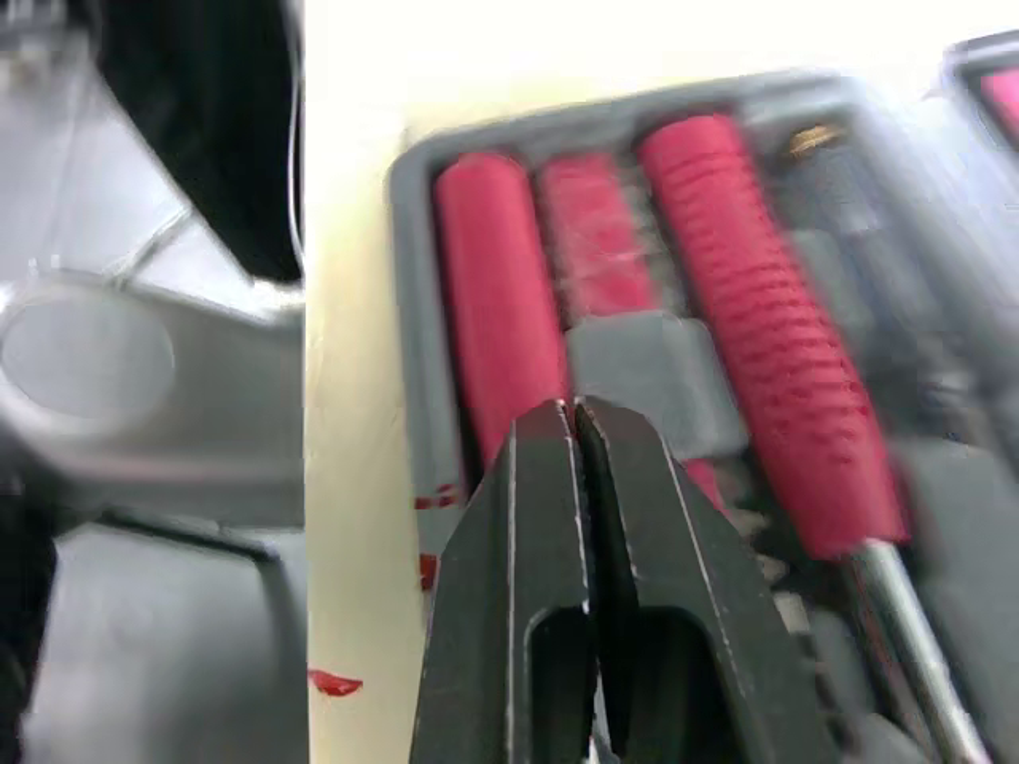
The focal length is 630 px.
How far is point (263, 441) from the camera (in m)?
0.260
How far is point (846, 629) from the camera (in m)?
0.097
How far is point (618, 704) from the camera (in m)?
0.062
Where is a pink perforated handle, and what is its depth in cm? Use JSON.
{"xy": [804, 401], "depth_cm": 10.9}
